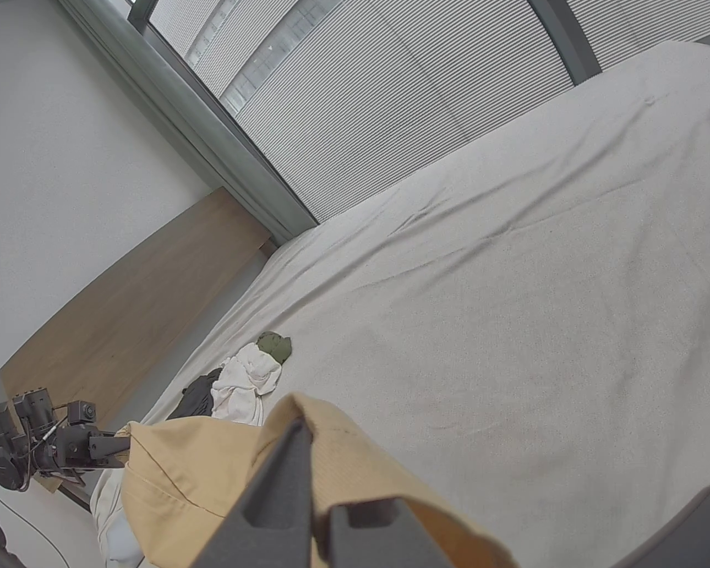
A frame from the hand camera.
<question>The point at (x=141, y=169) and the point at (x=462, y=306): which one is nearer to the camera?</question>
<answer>I'd say the point at (x=462, y=306).</answer>
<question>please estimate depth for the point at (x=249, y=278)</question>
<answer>About 1433 millimeters.</answer>
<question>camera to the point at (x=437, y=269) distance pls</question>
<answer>Looks like 492 millimeters.</answer>
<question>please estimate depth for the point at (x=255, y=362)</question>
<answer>Approximately 560 millimeters.</answer>
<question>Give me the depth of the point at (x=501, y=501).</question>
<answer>Approximately 186 millimeters.</answer>
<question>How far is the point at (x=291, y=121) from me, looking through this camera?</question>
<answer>Somewhere near 1235 millimeters.</answer>
